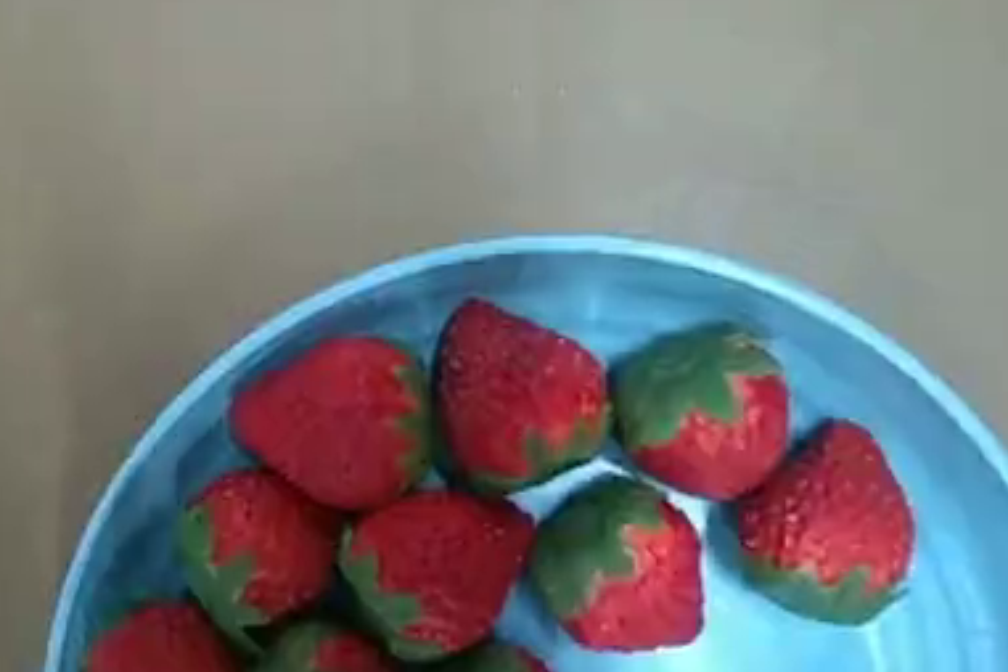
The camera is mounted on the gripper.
Can I get the width of the dark red strawberry?
[A] 2 centimetres [B] 9 centimetres [C] 4 centimetres [D] 6 centimetres

[C]

Can you tell how far the dark red strawberry is from the camera?
[A] 18 centimetres [B] 9 centimetres

[A]

Any idea how far the blue plate located at (x=1004, y=636) is from the dark red strawberry located at (x=419, y=609)?
[A] 24 centimetres [B] 11 centimetres [C] 53 centimetres

[B]

If I'm looking through this camera, how far away is the blue plate?
[A] 19 centimetres [B] 63 centimetres [C] 35 centimetres

[A]

